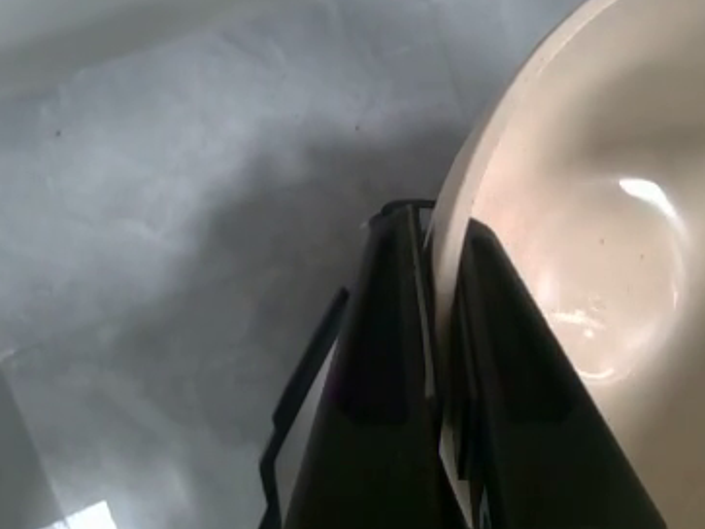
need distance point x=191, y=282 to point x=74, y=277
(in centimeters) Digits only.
11.7

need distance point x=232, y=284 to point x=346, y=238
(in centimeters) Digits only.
13.3

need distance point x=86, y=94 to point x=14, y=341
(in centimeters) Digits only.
26.5

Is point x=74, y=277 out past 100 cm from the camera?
No

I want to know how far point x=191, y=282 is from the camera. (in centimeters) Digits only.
68.2

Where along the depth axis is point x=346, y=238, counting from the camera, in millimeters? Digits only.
691

